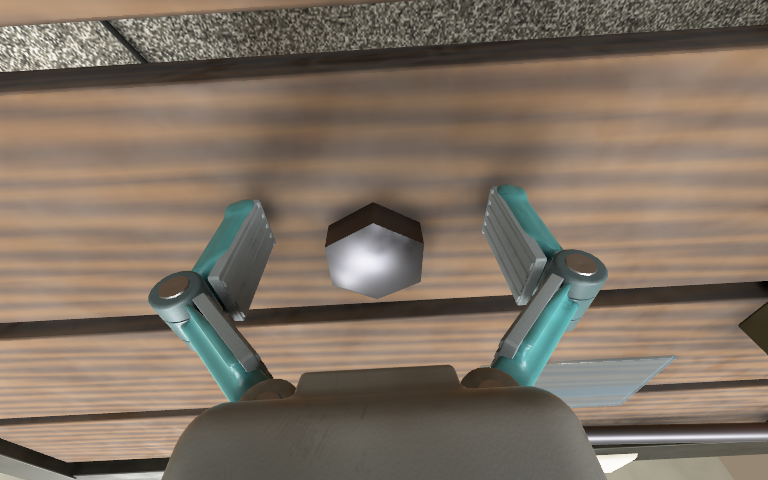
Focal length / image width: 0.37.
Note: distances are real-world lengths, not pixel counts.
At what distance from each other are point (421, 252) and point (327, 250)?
0.043m

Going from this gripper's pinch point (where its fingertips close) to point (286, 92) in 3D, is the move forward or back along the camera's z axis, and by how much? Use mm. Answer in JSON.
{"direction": "back", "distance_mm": 27}

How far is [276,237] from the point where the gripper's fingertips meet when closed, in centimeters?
5.5

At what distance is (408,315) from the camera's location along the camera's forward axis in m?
0.206

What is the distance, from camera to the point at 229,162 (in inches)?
4.97

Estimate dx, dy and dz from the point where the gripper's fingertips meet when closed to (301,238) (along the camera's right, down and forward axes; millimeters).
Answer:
(-39, 11, 19)

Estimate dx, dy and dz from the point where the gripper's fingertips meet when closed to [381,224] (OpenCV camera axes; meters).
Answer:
(0.002, 0.005, -0.004)

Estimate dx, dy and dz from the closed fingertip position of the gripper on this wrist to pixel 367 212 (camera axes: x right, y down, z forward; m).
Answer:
(-0.004, -0.001, 0.002)

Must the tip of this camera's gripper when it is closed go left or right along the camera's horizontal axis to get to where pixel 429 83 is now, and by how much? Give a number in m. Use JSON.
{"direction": "right", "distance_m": 0.019}

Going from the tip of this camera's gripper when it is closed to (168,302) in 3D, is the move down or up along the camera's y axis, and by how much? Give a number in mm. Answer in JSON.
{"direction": "down", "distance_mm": 29}

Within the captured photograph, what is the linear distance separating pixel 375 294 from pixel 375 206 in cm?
4.4

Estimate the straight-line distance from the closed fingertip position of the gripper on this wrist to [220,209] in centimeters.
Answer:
7.3

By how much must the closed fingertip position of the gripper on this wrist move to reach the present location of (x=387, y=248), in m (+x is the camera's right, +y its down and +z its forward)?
(0.005, 0.015, -0.003)

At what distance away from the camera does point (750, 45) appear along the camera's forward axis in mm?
105

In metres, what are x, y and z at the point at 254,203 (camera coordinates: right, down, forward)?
(-0.053, -0.015, 0.125)

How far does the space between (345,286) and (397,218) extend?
0.041 meters

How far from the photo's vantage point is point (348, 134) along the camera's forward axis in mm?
120

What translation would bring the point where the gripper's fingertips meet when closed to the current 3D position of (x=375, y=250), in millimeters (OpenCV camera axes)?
(0, 16, -4)

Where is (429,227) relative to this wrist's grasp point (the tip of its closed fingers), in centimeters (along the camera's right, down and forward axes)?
(2.6, 0.5, 1.7)

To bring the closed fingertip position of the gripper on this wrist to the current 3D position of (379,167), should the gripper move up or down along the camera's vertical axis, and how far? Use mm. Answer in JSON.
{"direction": "up", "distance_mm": 20}
